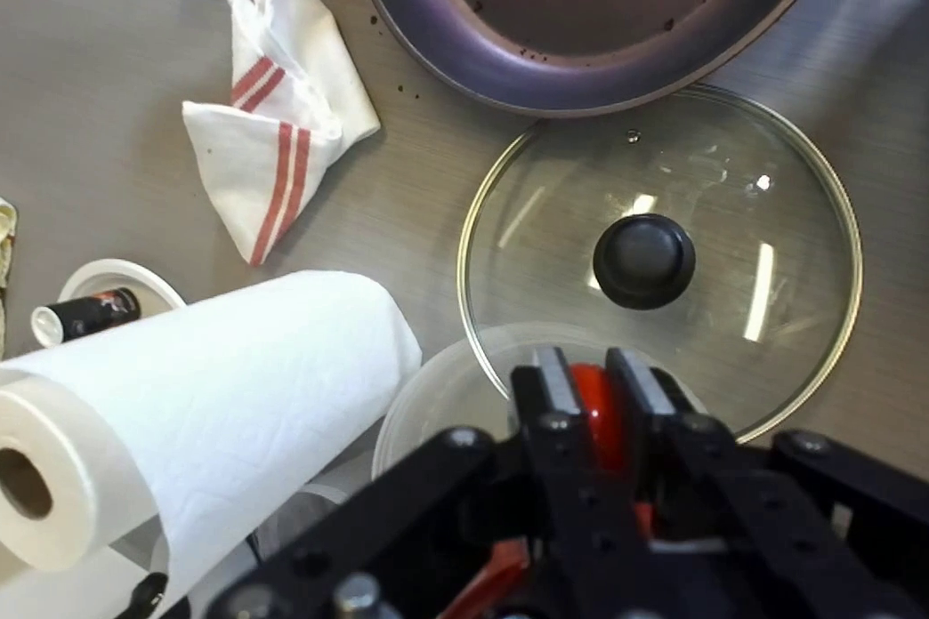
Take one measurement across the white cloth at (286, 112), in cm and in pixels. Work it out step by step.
Physical size ≈ 14.3 cm
Edges: (196, 153), (359, 80)
Apparent size = sqrt((359 - 196)^2 + (153 - 80)^2) = 179 px
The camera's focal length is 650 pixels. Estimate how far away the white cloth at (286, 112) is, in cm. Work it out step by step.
Distance from the camera = focal length * physical size / apparent size = 650 * 14.3 / 179 = 51.9 cm
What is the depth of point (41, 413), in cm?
30.1
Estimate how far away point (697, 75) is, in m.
0.374
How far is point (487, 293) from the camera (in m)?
0.518
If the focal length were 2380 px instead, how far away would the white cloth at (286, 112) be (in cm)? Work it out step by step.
Distance from the camera = focal length * physical size / apparent size = 2380 * 14.3 / 179 = 190.1 cm
